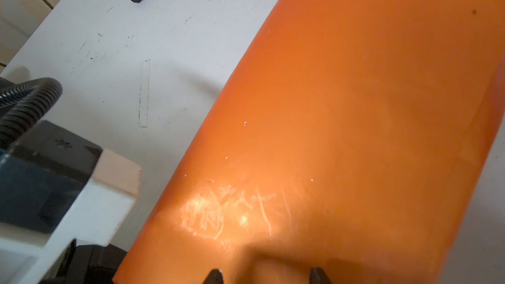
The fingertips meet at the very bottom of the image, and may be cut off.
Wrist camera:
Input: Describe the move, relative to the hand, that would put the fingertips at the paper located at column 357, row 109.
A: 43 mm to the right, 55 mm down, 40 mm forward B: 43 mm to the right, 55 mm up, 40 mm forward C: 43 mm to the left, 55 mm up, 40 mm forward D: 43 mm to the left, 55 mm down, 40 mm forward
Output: B
